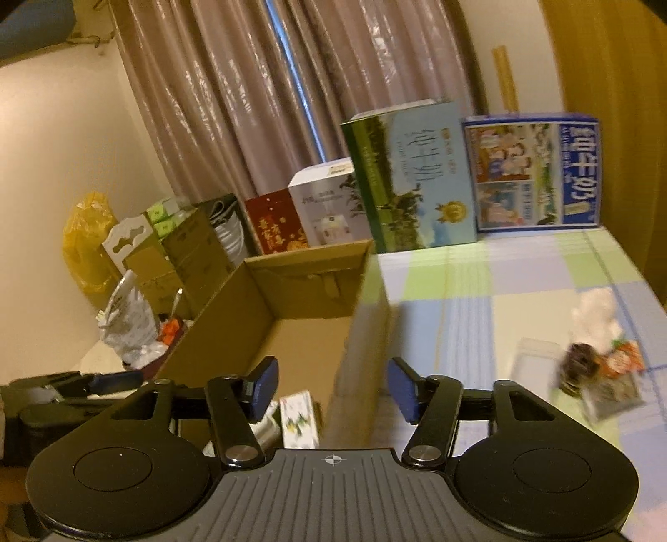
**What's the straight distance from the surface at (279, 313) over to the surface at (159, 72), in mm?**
roughly 1771 millimeters

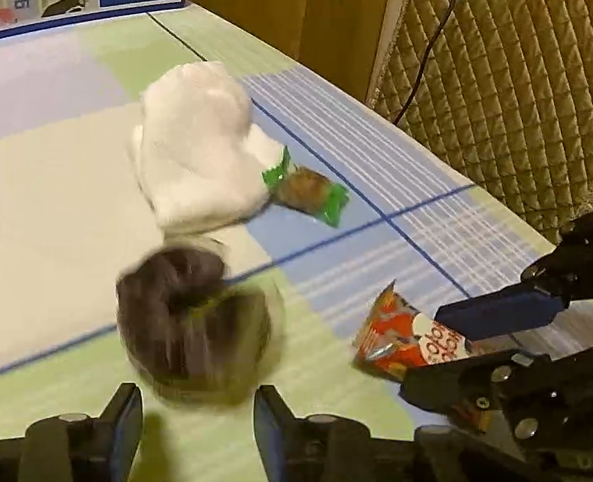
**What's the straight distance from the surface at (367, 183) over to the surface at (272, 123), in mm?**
roughly 80 millimeters

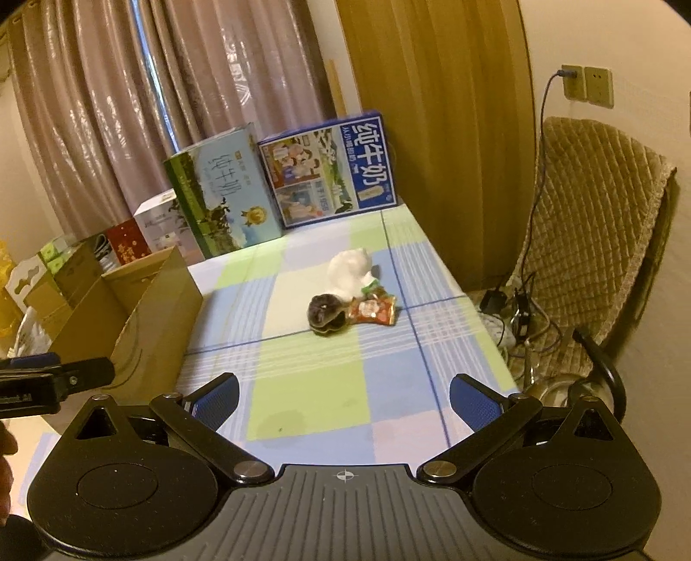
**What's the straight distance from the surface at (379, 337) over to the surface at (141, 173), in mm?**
roughly 1690 millimeters

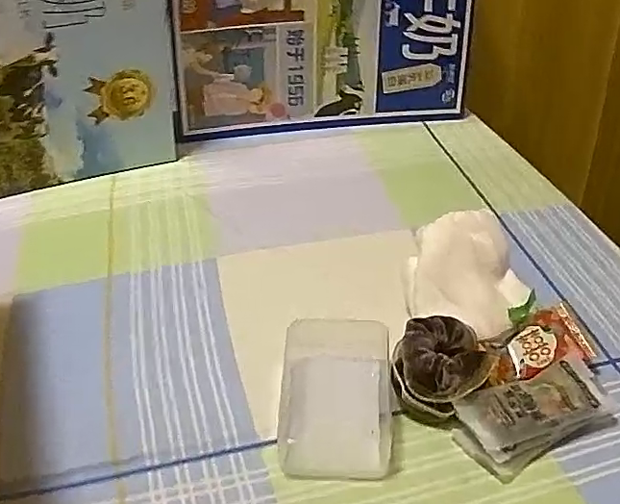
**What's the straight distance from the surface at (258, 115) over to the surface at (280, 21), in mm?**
roughly 93 millimeters

